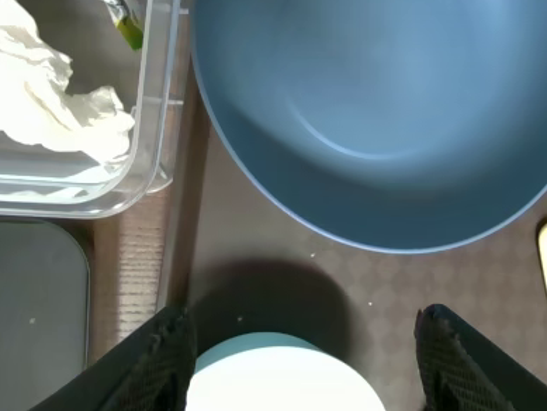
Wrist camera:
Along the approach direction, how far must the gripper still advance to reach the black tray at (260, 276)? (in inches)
4.9
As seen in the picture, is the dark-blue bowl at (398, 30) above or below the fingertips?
above
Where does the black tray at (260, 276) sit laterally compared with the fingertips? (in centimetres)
2.2 to the left
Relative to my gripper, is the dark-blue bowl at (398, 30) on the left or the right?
right
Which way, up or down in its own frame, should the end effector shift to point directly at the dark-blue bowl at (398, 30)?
up
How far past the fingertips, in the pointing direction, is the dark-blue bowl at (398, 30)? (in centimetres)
19.1
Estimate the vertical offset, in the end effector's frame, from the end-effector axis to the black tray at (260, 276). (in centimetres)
8.9 down
